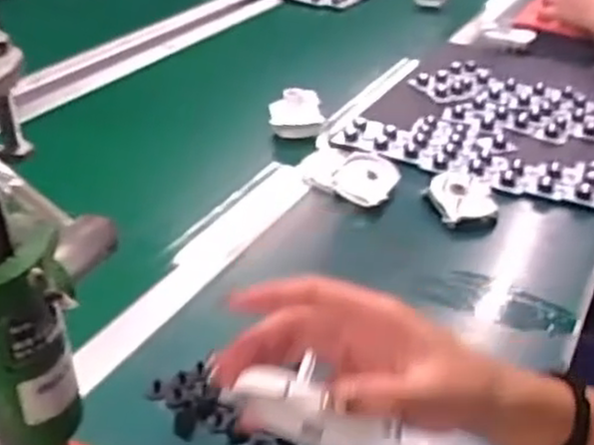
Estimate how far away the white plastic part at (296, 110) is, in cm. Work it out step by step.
Edge pixels: (269, 117), (325, 117)
Physical size: about 7.6 cm
Size in pixels = 325 - 269 = 56 px
Focal length: about 720 px
Depth = focal length * physical size / size in pixels = 720 * 7.6 / 56 = 97.7 cm
